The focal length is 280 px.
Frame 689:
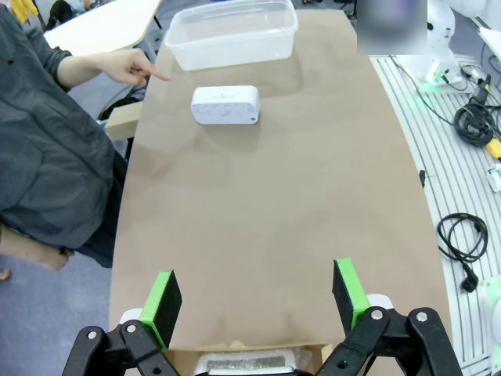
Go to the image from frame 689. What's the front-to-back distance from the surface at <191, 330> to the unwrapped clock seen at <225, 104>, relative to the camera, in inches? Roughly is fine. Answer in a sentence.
The unwrapped clock seen at <225, 104> is 5 in farther back.
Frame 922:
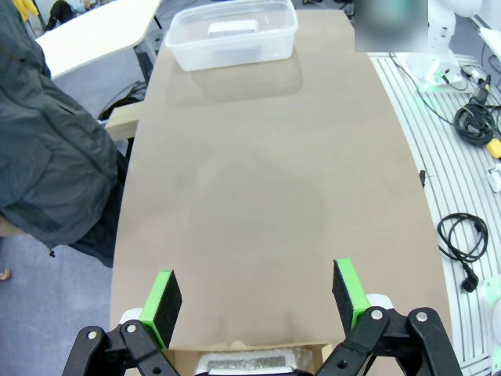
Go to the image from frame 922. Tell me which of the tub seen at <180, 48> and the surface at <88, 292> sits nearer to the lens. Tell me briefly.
The tub seen at <180, 48>.
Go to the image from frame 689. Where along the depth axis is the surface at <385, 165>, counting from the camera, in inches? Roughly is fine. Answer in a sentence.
The depth is 20 in.
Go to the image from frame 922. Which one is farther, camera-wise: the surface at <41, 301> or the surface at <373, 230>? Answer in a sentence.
That would be the surface at <41, 301>.
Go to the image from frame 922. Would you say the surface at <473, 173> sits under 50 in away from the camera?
yes
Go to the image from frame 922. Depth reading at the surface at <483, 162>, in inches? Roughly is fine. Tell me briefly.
25 in or so.
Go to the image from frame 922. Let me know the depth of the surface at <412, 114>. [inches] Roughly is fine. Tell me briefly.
Close to 29 in.
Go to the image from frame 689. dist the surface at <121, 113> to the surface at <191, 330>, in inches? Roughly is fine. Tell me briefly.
63 in or so.
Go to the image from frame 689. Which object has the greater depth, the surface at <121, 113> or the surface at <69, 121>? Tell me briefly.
The surface at <121, 113>, I'd say.
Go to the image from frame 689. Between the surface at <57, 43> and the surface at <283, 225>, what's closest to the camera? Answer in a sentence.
The nearer one is the surface at <283, 225>.
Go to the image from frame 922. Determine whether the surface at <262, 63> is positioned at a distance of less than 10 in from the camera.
no
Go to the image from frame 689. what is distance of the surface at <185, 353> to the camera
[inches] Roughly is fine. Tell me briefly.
16 in or so.
